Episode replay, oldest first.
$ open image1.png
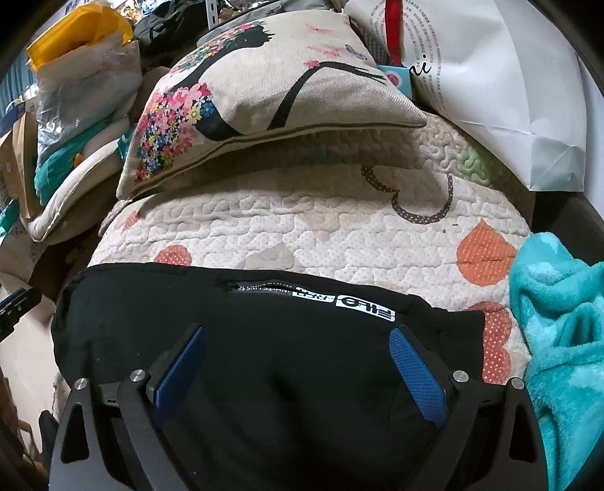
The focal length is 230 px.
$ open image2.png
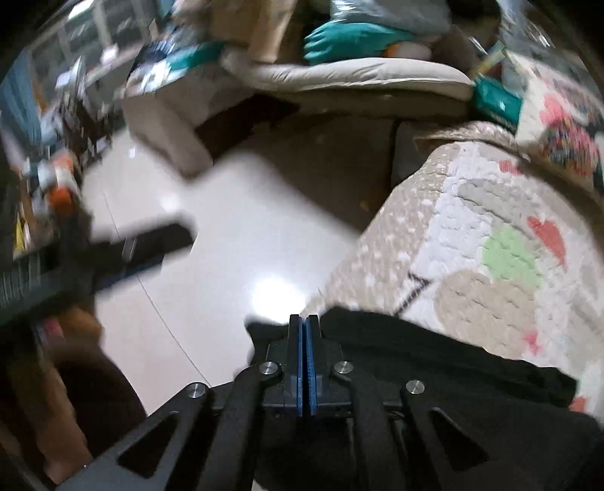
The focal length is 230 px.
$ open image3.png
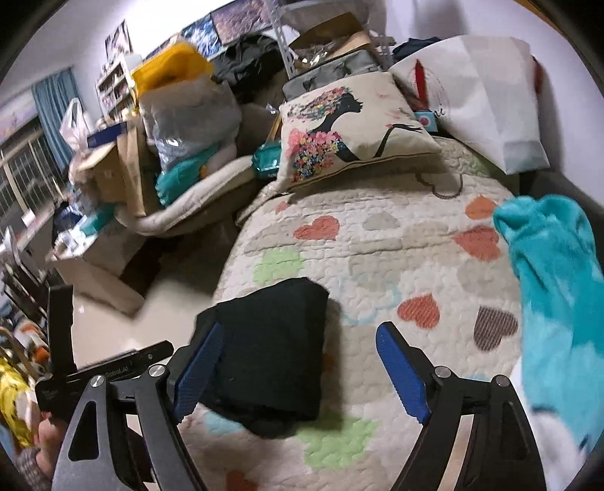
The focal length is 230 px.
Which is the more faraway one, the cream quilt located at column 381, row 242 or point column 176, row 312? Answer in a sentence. Of the cream quilt located at column 381, row 242 and point column 176, row 312, the one with the larger depth is point column 176, row 312.
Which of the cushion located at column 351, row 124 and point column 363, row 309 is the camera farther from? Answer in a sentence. Of the cushion located at column 351, row 124 and point column 363, row 309, the one sitting further away is the cushion located at column 351, row 124.
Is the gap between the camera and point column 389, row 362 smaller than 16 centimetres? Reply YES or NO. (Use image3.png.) YES
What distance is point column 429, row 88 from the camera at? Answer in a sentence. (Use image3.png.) Relative to the camera, point column 429, row 88 sits at a depth of 39.2 centimetres.
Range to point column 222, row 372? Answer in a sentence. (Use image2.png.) The distance from the camera to point column 222, row 372 is 49.1 centimetres.
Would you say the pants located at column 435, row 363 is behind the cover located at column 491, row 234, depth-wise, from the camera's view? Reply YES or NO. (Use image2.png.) NO
